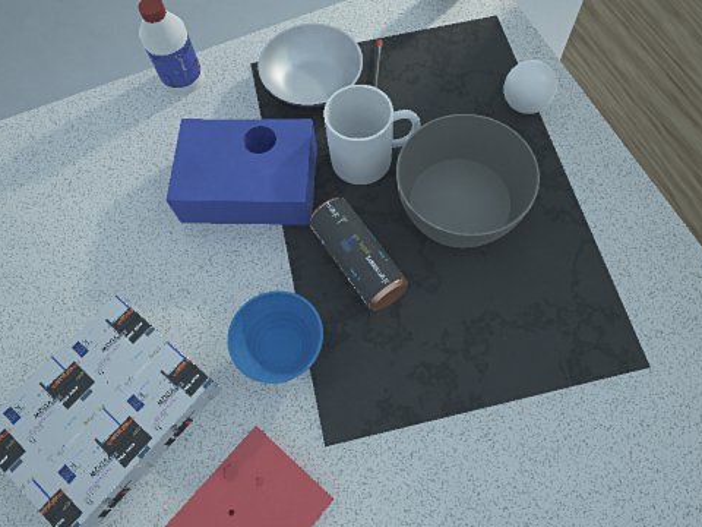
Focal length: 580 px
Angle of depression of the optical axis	66 degrees
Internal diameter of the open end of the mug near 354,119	7.4 cm
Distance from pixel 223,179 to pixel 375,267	21.1 cm
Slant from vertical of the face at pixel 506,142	10 degrees
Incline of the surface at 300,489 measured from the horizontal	0 degrees
